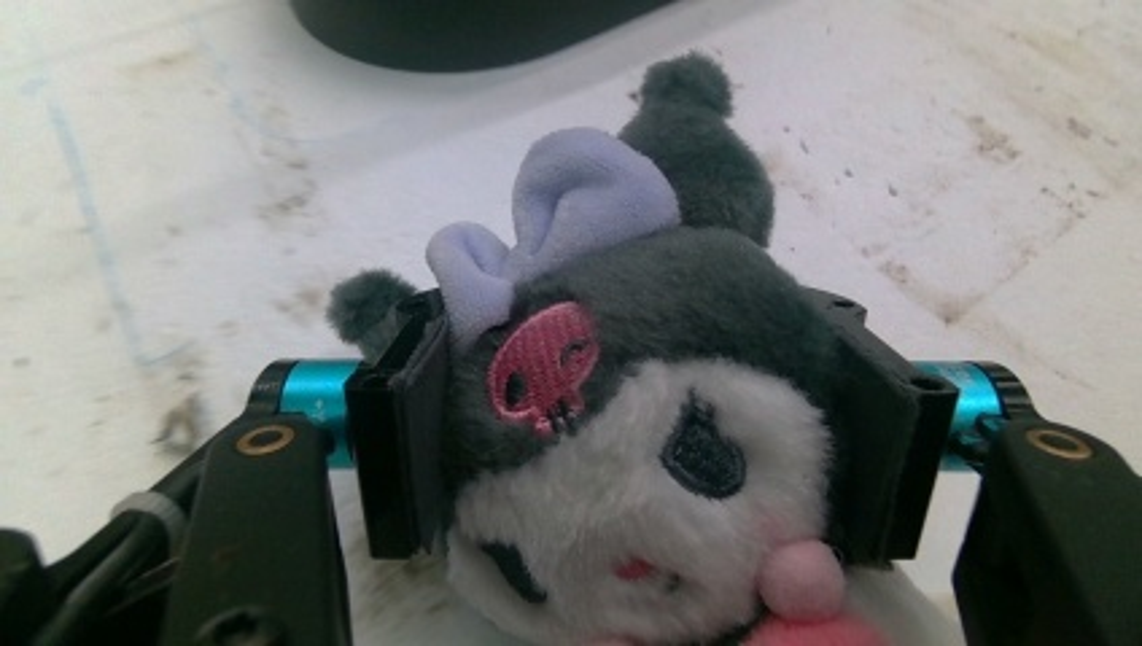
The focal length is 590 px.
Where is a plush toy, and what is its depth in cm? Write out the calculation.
Location: (645, 383)
Edge pixels: (448, 406), (833, 340)
Span in pixels = √((833 - 448)² + (406 - 340)²) = 391 px
Real span ≈ 5.7 cm
Depth = focal length × real span / span in pixels = 590 × 5.7 / 391 = 8.6 cm
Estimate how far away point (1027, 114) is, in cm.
19.8
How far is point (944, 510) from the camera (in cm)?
11.3
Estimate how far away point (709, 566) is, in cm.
7.6
